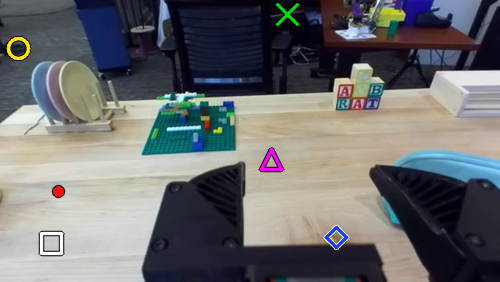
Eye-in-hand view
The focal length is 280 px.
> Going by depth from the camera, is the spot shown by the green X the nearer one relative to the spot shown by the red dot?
no
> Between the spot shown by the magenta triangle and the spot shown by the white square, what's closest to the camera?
the spot shown by the white square
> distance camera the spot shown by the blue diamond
approximately 34 centimetres
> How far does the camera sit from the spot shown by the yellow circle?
approximately 312 centimetres
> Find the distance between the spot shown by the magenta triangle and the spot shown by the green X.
approximately 223 centimetres
